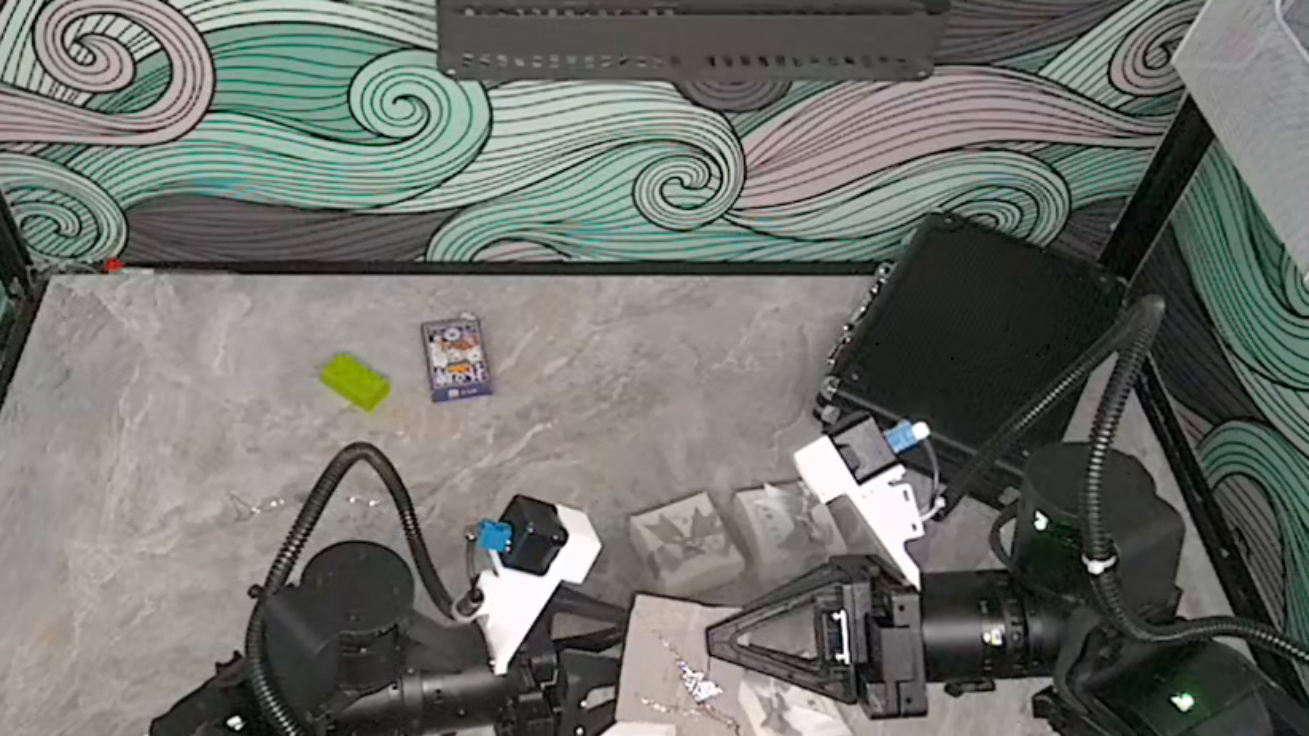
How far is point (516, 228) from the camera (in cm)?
122.4
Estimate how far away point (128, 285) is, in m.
1.227
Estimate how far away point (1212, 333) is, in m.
1.119
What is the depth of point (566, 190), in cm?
120.9
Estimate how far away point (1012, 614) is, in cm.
58.9
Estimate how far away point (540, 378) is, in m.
1.141
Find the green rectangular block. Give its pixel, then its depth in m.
(346, 373), 1.120 m
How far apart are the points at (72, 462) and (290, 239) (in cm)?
32.5
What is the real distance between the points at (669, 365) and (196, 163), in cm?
51.7
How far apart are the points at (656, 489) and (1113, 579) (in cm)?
55.2
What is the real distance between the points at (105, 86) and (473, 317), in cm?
41.8
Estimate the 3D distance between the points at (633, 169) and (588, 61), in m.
0.173
